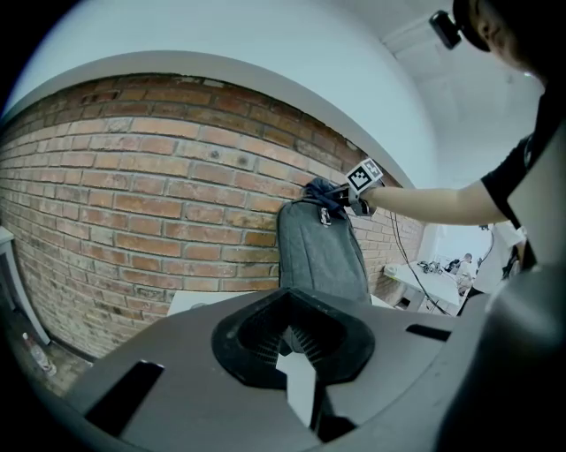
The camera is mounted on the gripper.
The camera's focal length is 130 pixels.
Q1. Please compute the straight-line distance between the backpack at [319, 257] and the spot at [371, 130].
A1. ~513 mm

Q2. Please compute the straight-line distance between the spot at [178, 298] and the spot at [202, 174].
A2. ~380 mm

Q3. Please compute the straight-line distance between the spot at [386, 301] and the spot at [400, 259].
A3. ~507 mm

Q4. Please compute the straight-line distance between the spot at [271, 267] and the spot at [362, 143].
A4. ~626 mm

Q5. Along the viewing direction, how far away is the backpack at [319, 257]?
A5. The camera is 311 mm from the backpack at [319, 257].

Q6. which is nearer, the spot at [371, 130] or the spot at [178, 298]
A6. The closer one is the spot at [178, 298].

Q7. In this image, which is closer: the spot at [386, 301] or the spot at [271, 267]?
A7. The spot at [271, 267] is closer to the camera.

